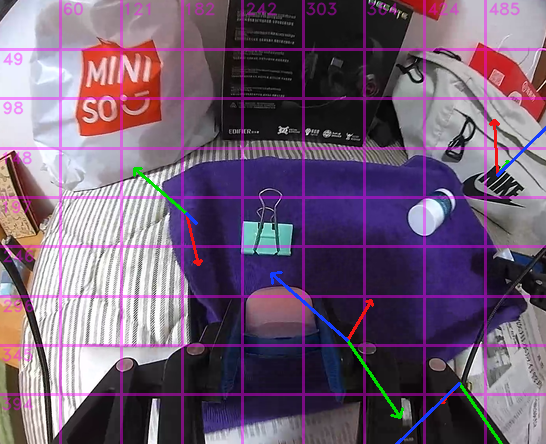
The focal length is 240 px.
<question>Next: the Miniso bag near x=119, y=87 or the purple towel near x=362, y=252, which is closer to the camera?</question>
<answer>The Miniso bag</answer>
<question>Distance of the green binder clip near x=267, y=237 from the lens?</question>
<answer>About 0.196 m</answer>
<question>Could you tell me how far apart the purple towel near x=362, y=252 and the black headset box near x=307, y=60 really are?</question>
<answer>About 0.221 m</answer>
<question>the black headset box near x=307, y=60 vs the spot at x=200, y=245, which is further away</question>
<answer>The black headset box near x=307, y=60</answer>
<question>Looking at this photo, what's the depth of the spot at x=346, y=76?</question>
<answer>About 0.249 m</answer>
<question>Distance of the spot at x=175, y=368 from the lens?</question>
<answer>About 0.060 m</answer>
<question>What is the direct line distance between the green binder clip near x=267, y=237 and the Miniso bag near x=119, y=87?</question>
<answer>About 0.182 m</answer>
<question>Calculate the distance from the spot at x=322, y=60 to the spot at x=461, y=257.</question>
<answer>About 0.285 m</answer>
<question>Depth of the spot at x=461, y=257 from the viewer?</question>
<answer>About 0.223 m</answer>
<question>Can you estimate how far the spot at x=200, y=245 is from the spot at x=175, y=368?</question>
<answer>About 0.113 m</answer>
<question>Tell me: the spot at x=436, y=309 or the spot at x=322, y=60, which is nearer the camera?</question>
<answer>The spot at x=436, y=309</answer>
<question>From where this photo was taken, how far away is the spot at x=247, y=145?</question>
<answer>About 0.309 m</answer>
